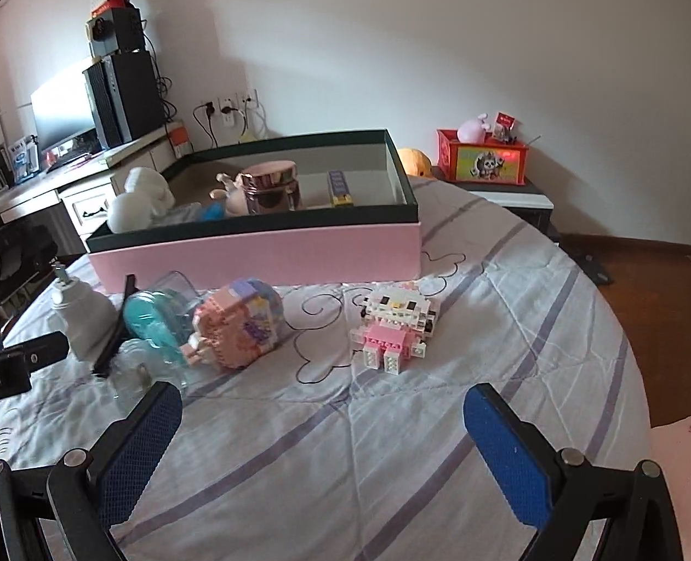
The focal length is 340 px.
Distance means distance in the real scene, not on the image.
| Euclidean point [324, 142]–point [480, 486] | 15.3 in. |
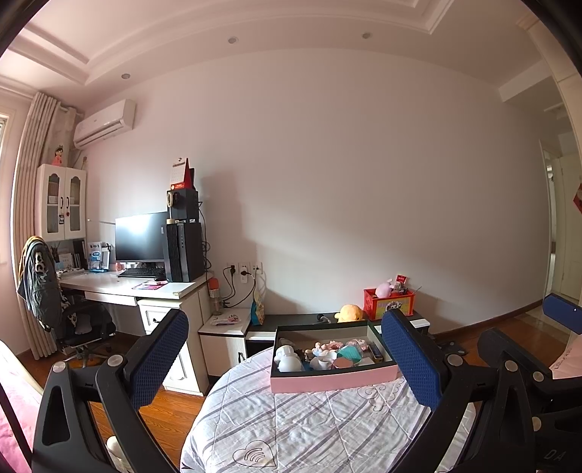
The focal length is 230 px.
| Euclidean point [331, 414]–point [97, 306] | 71.5 in. |
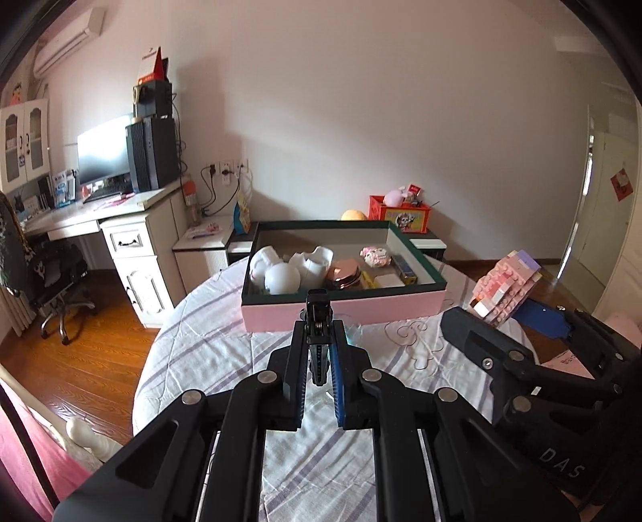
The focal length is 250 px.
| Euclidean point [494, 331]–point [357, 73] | 58.0 in. |
